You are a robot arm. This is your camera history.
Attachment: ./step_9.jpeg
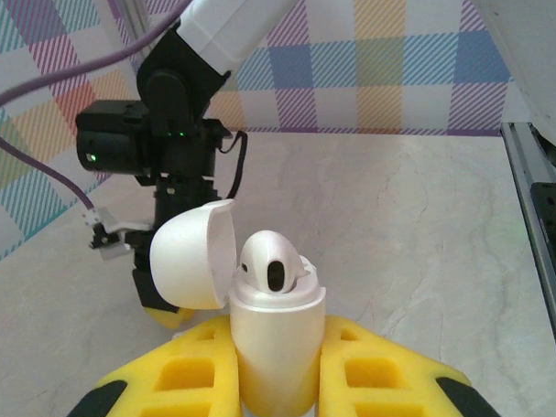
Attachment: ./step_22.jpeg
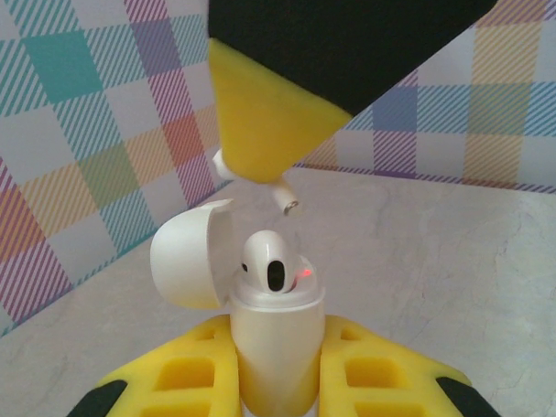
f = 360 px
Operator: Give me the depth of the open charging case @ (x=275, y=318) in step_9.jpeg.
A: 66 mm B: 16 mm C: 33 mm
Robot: A
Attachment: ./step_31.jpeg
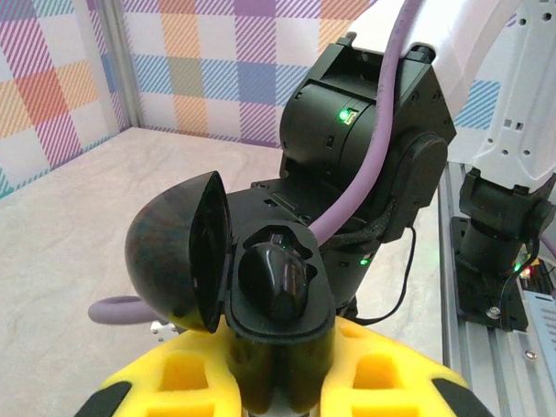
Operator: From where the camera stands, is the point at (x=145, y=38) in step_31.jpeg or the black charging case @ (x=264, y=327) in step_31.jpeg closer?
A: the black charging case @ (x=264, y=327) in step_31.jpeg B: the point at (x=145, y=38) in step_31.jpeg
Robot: A
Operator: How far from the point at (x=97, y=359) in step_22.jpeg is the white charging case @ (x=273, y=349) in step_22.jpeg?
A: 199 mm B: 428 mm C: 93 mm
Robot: B
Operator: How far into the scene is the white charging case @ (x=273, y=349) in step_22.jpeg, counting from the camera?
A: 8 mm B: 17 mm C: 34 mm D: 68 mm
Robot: D
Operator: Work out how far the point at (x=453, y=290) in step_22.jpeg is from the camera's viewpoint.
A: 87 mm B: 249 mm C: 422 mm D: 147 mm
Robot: C
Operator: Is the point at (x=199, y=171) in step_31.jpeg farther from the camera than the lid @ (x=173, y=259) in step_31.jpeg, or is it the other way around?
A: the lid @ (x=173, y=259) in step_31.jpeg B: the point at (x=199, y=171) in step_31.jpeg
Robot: B
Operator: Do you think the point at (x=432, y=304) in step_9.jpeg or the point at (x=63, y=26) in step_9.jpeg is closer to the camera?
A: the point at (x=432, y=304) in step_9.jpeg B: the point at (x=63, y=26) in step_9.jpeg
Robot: A
